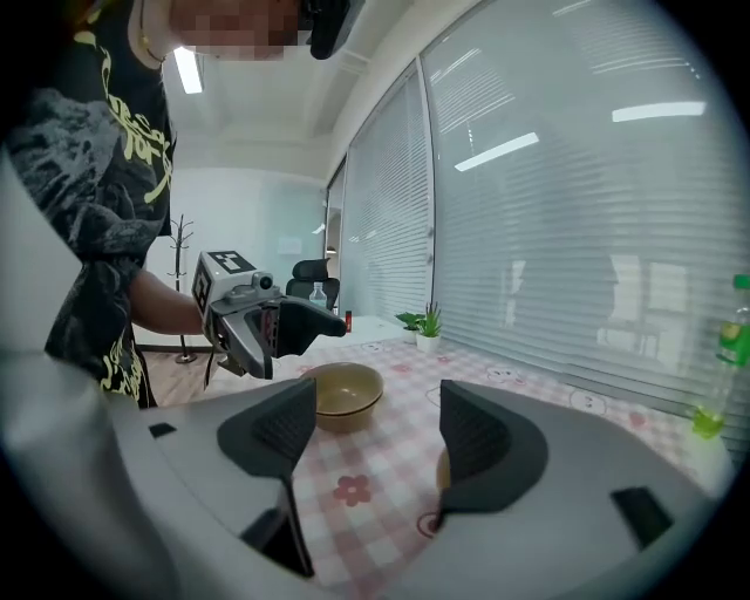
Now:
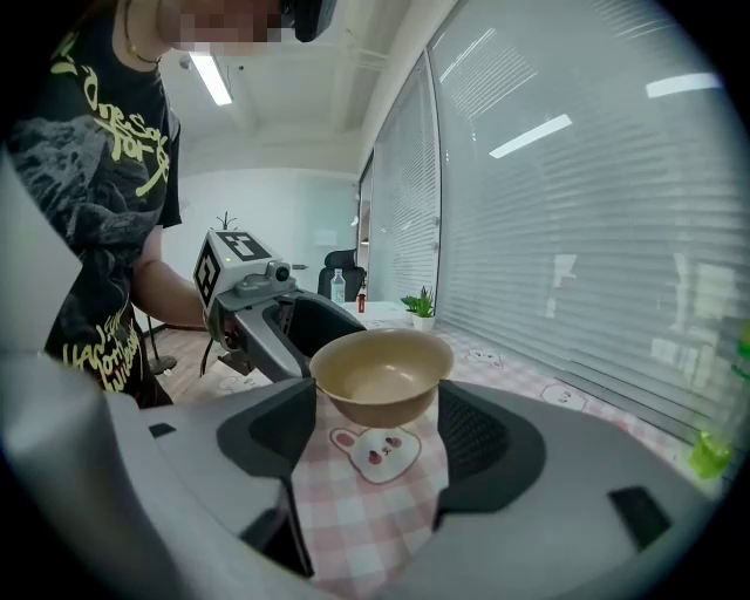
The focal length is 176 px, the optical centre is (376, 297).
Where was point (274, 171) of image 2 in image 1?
[237, 172]
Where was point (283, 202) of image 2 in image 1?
[244, 206]
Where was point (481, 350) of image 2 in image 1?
[496, 368]
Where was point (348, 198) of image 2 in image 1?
[314, 205]
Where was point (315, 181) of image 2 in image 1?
[281, 184]
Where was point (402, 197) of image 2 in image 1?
[382, 205]
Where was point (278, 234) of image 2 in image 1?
[238, 242]
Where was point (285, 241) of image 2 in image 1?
[248, 249]
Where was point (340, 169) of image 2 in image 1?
[308, 174]
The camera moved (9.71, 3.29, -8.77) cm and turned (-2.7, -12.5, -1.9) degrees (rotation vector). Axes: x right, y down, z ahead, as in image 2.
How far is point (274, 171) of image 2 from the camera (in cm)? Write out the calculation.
Match in image 1: (237, 172)
Lens distortion: too large to triangulate
Estimated depth ≈ 207.7 cm
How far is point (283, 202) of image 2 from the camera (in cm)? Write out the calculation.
Match in image 1: (244, 206)
Lens distortion: too large to triangulate
Estimated depth ≈ 215.5 cm
